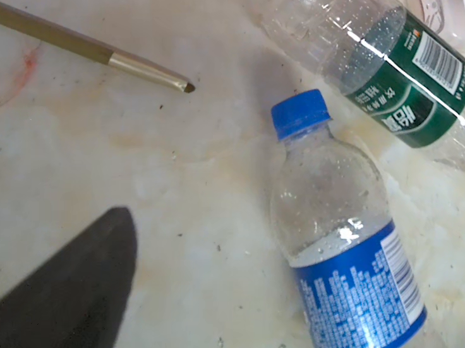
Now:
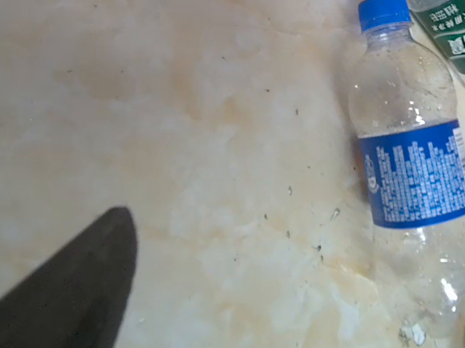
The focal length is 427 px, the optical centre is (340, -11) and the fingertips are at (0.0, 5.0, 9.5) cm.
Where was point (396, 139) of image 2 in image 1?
[318, 270]
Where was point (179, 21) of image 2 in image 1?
[63, 191]
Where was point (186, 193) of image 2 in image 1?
out of view
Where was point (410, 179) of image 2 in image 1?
[336, 316]
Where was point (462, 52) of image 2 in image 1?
[398, 128]
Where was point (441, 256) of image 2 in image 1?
out of view
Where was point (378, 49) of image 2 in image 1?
[297, 158]
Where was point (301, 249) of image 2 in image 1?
out of view
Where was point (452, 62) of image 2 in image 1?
[392, 141]
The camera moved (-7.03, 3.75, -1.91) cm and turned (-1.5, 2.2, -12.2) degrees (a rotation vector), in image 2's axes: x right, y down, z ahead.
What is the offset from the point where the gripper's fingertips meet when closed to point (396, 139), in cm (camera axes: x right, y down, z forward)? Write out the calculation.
In image 1: (318, 270)
Lens distortion: small
Corrected for the turn = (318, 270) rotated by (1.5, -2.2, 12.2) degrees = (245, 243)
Parallax in x = 245 − 396 = -151 px
Pixels from centre = 245 − 340 = -95 px
Depth = (focal length × move right − pixels from centre × move ahead) ÷ parallax = (427 × (-7.03) − (-95) × (-1.91)) ÷ (-151) = (-3001.81 − 181.45) ÷ (-151) = -3183.26 ÷ (-151) = 21.1 cm
Right of the camera ≈ 2.8 cm
Down from the camera ≈ 6.9 cm
Offset = (right, down, depth) − fingertips = (2.8, 6.9, 21.1) − (0.0, 5.0, 9.5) = (2.8, 1.9, 11.6) cm
Would the fingertips close on that exact spot? no
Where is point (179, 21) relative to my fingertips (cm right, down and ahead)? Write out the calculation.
In image 1: (63, 191)
Lens distortion: small
Corrected for the turn = (63, 191) rotated by (1.5, -2.2, 12.2) degrees = (6, 117)
Parallax in x = 6 − 179 = -173 px
Pixels from centre = 6 − 340 = -334 px
Depth = (focal length × move right − pixels from centre × move ahead) ÷ parallax = (427 × (-7.03) − (-334) × (-1.91)) ÷ (-173) = (-3001.81 − 637.94) ÷ (-173) = -3639.75 ÷ (-173) = 21.0 cm
Right of the camera = (x − centre x) × depth ÷ focal length = (179 − 340) × 21.0 ÷ 427 = -7.9 cm
Down from the camera = (y − centre y) × depth ÷ focal length = (21 − (-11)) × 21.0 ÷ 427 = 1.6 cm
Offset = (right, down, depth) − fingertips = (-7.9, 1.6, 21.0) − (0.0, 5.0, 9.5) = (-7.9, -3.4, 11.5) cm
Would the fingertips close on that exact spot? no
